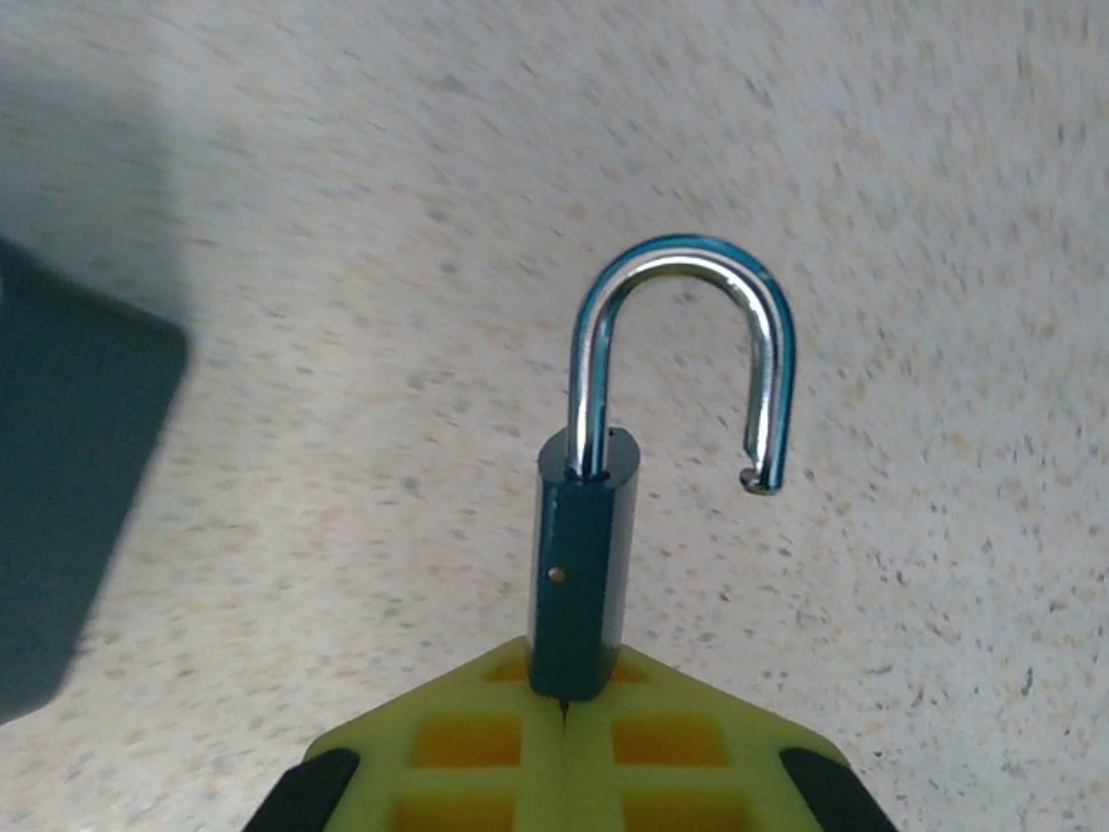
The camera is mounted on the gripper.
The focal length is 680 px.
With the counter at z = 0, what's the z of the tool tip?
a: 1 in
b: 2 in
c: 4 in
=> c: 4 in
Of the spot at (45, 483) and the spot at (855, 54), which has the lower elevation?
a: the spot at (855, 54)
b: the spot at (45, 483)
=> a: the spot at (855, 54)
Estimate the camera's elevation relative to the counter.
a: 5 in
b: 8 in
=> b: 8 in
